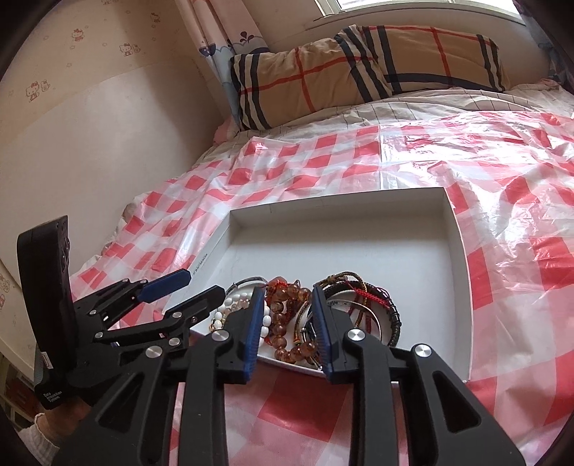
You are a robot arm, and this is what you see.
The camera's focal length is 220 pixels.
**Question:** Which object has the greater depth, the surface at x=464, y=250 or the white shallow box at x=344, y=233?
**Answer:** Of the two, the surface at x=464, y=250 and the white shallow box at x=344, y=233, the farther is the white shallow box at x=344, y=233.

**Question:** Distance of the surface at x=235, y=117 from camera < 51 centimeters? Write 1 for yes and 0 for no.
**Answer:** 0

**Question:** For the log: distance between the surface at x=464, y=250 and the white shallow box at x=344, y=233?
**Answer:** distance from the surface at x=464, y=250 to the white shallow box at x=344, y=233 is roughly 13.4 centimeters

**Question:** Find the distance between the surface at x=278, y=394 and the camera.
**Answer:** In camera coordinates, the surface at x=278, y=394 has a depth of 14.0 centimeters.

